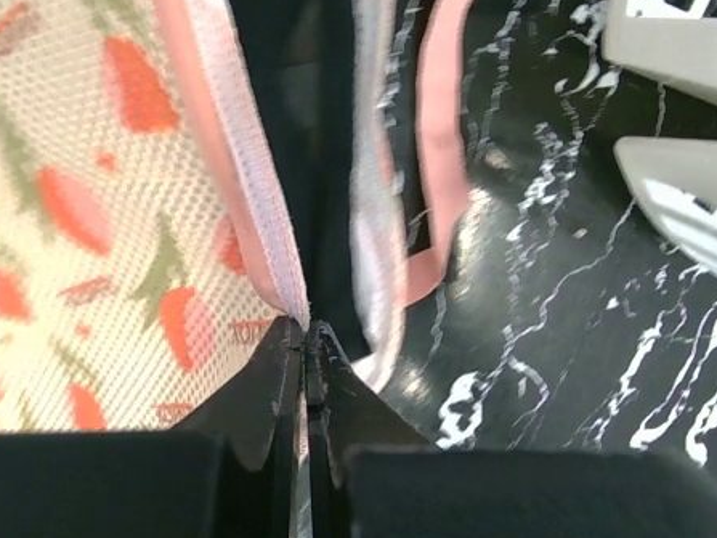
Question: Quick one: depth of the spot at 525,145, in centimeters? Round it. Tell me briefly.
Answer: The distance between the lens and the spot at 525,145 is 29 centimeters.

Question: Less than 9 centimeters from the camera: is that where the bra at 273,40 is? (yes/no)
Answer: No

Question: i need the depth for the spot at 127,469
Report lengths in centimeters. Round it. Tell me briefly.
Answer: The distance between the lens and the spot at 127,469 is 3 centimeters.

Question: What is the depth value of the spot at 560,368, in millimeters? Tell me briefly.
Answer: The range from the camera to the spot at 560,368 is 351 millimeters.

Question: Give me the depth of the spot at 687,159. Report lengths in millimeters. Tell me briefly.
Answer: The spot at 687,159 is at a depth of 241 millimeters.

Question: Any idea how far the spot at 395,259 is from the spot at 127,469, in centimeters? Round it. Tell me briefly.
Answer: Measured point to point, the spot at 395,259 and the spot at 127,469 are 23 centimeters apart.

